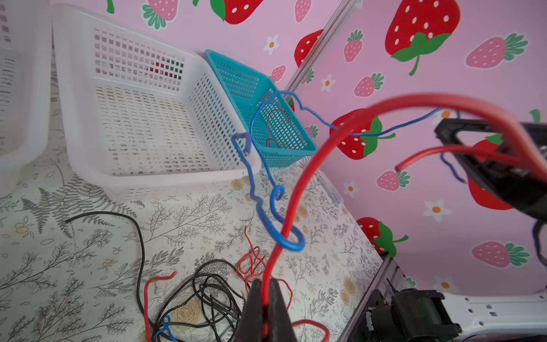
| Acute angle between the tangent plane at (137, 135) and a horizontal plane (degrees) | 1 |
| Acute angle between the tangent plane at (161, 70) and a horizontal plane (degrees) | 76 |
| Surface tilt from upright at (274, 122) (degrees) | 14 |
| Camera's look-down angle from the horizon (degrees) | 34 |
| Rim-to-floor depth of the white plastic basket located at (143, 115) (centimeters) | 10 |
